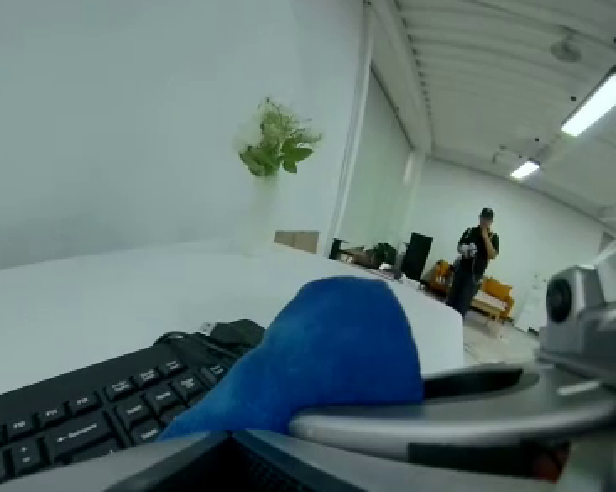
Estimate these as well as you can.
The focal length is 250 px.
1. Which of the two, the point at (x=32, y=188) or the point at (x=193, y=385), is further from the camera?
The point at (x=32, y=188)
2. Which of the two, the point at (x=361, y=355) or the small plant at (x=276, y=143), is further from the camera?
The small plant at (x=276, y=143)
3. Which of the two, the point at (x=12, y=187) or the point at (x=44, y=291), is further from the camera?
The point at (x=12, y=187)
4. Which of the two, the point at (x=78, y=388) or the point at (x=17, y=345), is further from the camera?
The point at (x=17, y=345)
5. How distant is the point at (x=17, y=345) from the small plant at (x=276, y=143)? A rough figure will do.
483 mm
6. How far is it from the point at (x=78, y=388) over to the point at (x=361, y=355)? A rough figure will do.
156 mm
